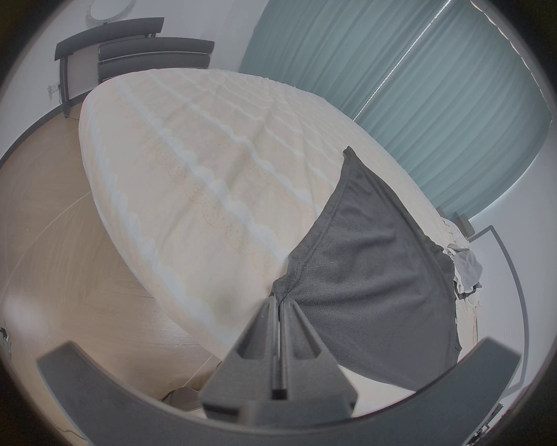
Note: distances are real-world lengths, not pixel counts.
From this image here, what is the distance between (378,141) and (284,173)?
5.309ft

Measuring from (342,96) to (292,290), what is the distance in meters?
1.743

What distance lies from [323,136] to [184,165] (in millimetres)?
338

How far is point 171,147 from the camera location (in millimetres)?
128

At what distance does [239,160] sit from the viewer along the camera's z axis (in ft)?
0.522

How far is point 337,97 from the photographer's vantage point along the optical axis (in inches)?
45.57

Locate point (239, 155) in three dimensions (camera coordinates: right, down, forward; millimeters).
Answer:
(-44, -79, 164)

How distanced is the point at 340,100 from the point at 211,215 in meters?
1.724

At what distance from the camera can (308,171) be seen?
0.692 ft

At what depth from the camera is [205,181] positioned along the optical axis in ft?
0.416

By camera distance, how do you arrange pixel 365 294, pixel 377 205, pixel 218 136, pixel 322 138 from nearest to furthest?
pixel 365 294
pixel 218 136
pixel 377 205
pixel 322 138

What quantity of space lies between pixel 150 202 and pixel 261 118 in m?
0.236

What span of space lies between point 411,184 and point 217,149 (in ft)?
3.580

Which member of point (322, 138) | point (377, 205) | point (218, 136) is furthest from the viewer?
point (322, 138)

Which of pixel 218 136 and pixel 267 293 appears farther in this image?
pixel 218 136

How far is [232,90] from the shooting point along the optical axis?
0.287 m

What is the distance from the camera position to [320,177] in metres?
0.217

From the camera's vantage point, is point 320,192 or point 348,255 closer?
point 348,255

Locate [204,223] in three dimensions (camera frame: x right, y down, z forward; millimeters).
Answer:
(-56, 0, 109)

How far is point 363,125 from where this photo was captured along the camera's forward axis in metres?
1.202

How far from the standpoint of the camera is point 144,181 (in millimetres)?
103

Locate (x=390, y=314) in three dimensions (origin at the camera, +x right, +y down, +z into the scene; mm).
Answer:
(137, 111, 139)

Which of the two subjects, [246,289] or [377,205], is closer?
[246,289]
